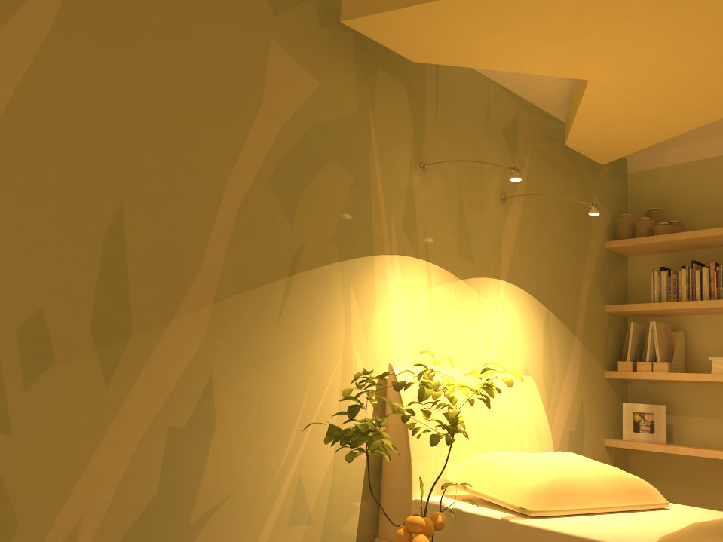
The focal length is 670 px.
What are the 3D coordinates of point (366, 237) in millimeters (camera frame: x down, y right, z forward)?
(-137, 22, 2768)

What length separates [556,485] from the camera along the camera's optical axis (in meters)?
2.37

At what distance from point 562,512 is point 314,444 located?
35.8 inches

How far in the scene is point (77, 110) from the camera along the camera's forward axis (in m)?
2.01

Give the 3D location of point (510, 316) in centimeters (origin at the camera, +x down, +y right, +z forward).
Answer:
(23, 76, 340)

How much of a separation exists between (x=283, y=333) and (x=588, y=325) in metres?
2.21

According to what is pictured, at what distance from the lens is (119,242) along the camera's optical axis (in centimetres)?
206

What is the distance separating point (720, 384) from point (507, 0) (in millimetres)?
2662

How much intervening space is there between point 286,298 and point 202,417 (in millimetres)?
527

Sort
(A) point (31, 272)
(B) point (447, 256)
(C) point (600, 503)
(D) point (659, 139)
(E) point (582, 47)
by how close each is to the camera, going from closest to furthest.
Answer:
1. (A) point (31, 272)
2. (C) point (600, 503)
3. (E) point (582, 47)
4. (B) point (447, 256)
5. (D) point (659, 139)

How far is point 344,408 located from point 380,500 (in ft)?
1.39

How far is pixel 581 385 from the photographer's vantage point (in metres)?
3.82

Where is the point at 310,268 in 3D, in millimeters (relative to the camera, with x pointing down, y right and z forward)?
(-9, -195, 2554)

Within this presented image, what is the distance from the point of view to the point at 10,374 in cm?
182

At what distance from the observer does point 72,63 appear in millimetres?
2008

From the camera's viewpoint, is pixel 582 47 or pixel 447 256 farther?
pixel 447 256

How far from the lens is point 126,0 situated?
214cm

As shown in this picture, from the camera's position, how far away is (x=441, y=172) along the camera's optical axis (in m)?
3.13

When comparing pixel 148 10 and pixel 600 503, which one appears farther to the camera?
pixel 600 503

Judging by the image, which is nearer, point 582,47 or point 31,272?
point 31,272

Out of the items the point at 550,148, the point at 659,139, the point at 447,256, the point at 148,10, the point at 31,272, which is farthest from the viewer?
the point at 550,148

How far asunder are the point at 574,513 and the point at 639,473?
6.59 ft

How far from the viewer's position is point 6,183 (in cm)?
186
